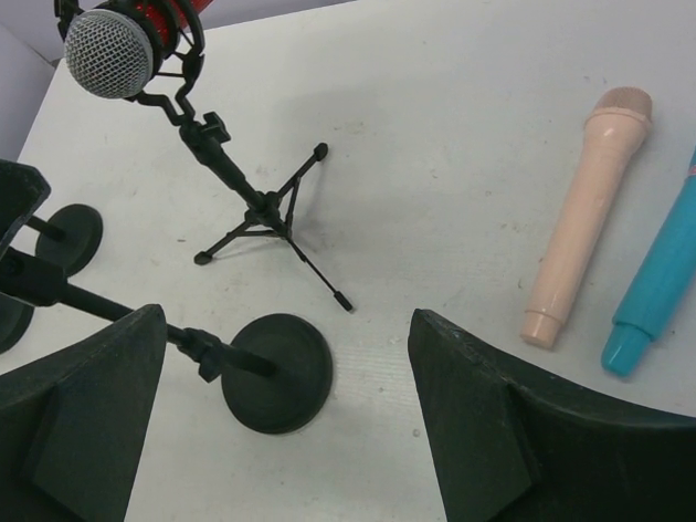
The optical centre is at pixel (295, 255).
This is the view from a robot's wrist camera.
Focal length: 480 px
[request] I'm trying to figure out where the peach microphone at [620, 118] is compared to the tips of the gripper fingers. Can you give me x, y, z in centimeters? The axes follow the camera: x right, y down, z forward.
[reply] [27.3, -13.2, 24.5]
